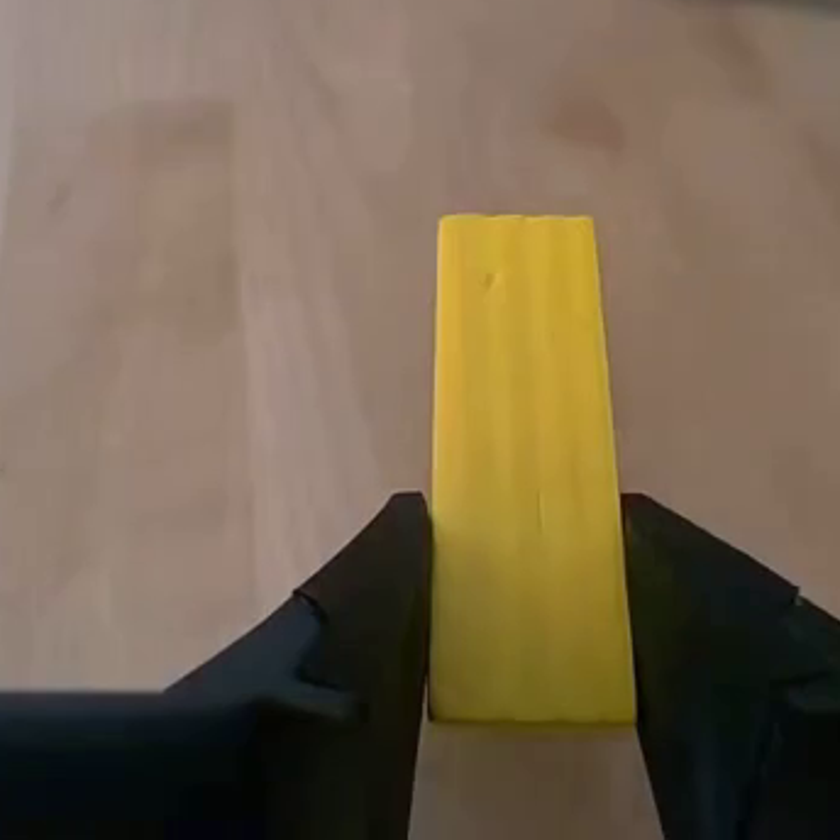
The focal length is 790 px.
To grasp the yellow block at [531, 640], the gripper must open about 2.3 cm.
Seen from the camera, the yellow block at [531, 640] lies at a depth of 9.0 cm.
